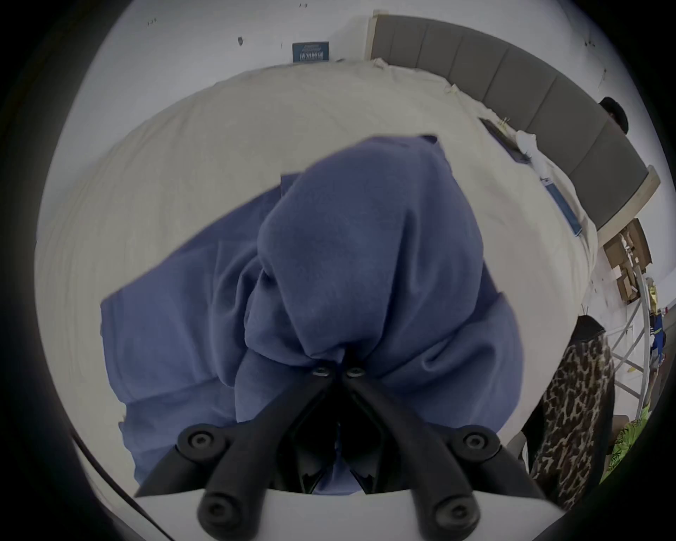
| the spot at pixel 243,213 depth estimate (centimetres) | 15.7 |
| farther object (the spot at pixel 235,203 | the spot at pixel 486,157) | spot at pixel 486,157 |
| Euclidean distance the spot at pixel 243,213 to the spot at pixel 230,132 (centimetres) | 18.0 |
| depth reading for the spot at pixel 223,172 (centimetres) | 18.1 |
